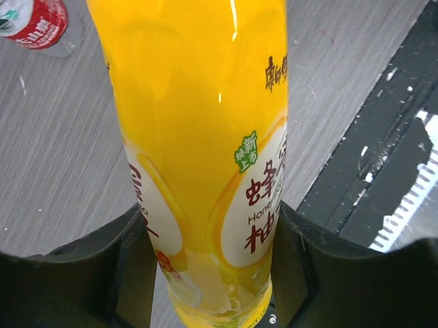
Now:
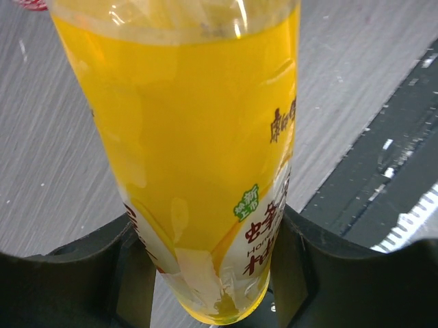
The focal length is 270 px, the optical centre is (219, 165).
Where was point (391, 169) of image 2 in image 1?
[370, 174]
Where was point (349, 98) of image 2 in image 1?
[324, 111]
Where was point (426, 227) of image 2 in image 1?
[410, 227]
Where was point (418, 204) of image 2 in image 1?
[400, 206]
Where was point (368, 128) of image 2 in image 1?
[344, 137]
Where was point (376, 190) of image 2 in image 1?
[359, 195]
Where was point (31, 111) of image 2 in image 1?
[29, 140]
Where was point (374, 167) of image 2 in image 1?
[354, 173]
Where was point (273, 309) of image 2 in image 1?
[272, 321]
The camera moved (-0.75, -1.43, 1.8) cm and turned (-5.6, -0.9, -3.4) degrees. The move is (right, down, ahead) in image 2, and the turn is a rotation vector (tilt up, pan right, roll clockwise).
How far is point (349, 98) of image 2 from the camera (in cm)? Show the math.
Same point in image 1: (324, 111)
Lens distortion: small
Without the rotation = (324, 111) rotated by (5.6, 0.9, 3.4) degrees = (335, 89)
Disparity in x = 335 - 349 = -14 px
Pixels from centre = 335 - 219 = 116 px
Depth = (focal length * move right - pixels from centre * move ahead) / disparity = (270 * (-0.75) - 116 * 1.8) / (-14) = (-202.5 - 208.8) / (-14) = -411.3 / (-14) = 29.4 cm
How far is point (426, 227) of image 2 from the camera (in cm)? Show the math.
Same point in image 1: (410, 227)
Lens distortion: small
Without the rotation = (410, 227) rotated by (5.6, 0.9, 3.4) degrees = (409, 211)
Disparity in x = 409 - 426 = -17 px
Pixels from centre = 409 - 219 = 190 px
Depth = (focal length * move right - pixels from centre * move ahead) / disparity = (270 * (-0.75) - 190 * 1.8) / (-17) = (-202.5 - 342) / (-17) = -544.5 / (-17) = 32.0 cm
